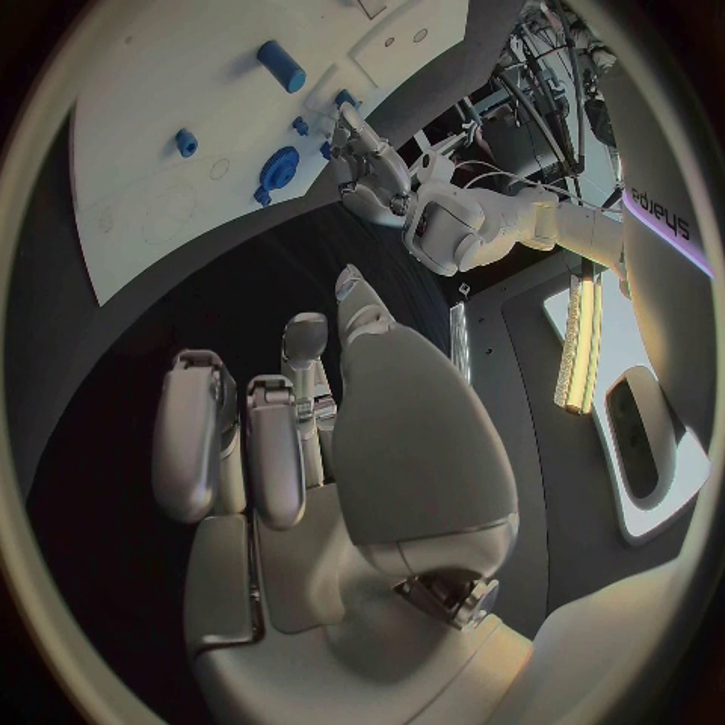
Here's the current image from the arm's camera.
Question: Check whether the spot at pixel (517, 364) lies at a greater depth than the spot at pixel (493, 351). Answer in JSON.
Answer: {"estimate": false}

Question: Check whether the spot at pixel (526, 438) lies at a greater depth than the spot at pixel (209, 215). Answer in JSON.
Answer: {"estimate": true}

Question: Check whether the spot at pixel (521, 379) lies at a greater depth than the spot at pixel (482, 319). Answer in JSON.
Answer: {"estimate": false}

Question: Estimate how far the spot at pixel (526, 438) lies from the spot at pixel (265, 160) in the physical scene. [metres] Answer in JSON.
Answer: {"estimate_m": 1.76}

